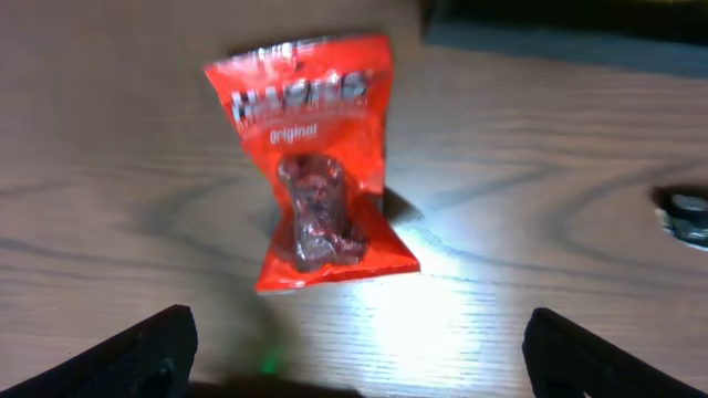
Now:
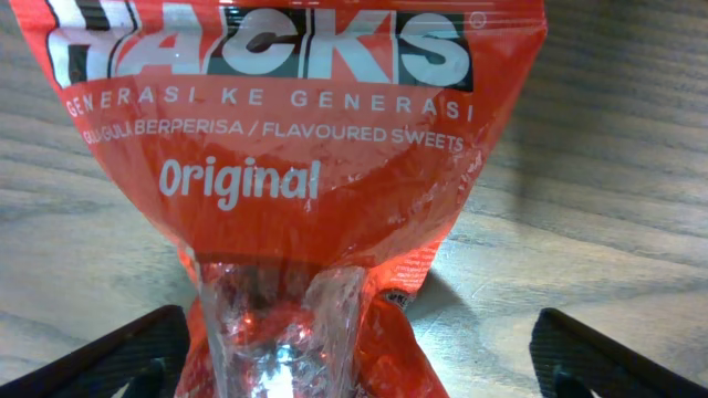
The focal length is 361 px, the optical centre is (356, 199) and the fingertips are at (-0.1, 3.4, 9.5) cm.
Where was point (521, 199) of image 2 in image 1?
[422, 144]
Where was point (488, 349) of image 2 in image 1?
[434, 234]
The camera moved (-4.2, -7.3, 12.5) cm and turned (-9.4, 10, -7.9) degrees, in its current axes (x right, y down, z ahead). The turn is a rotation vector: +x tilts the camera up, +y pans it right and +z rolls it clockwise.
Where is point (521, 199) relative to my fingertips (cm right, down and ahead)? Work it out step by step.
Match in image 1: (422, 144)
Lens distortion: small
With the camera's turn undone = (422, 144) rotated by (9.4, -10, 7.9) degrees = (371, 89)
Disparity in x = 371 - 521 = -150 px
Pixels from centre = 371 - 356 = 15 px
Depth = (focal length · move right - pixels from centre · move ahead) / disparity = (361 · (-4.2) - 15 · 12.5) / (-150) = (-1516.2 - 187.5) / (-150) = -1703.7 / (-150) = 11.4 cm
Right of the camera = (x - centre x) · depth / focal length = (521 - 356) · 11.4 / 361 = 5.2 cm
Down from the camera = (y - centre y) · depth / focal length = (199 - 199) · 11.4 / 361 = 0.0 cm
Offset = (right, down, depth) - fingertips = (5.2, 0.0, 11.4) - (-0.1, 3.4, 9.5) = (5.3, -3.4, 1.9) cm
Between the fingers? no
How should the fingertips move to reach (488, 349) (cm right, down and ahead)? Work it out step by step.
Match in image 1: (434, 234)
Lens distortion: small
With the camera's turn undone = (434, 234) rotated by (9.4, -10, 7.9) degrees = (368, 180)
Disparity in y = 180 - 349 = -169 px
Pixels from centre = 180 - 199 = -19 px
Depth = (focal length · move down - pixels from centre · move ahead) / disparity = (361 · (-7.3) - (-19) · 12.5) / (-169) = (-2635.3 - (-237.5)) / (-169) = -2397.8 / (-169) = 14.2 cm
Right of the camera = (x - centre x) · depth / focal length = (488 - 356) · 14.2 / 361 = 5.2 cm
Down from the camera = (y - centre y) · depth / focal length = (349 - 199) · 14.2 / 361 = 5.9 cm
Offset = (right, down, depth) - fingertips = (5.2, 5.9, 14.2) - (-0.1, 3.4, 9.5) = (5.3, 2.5, 4.7) cm
Between the fingers? no
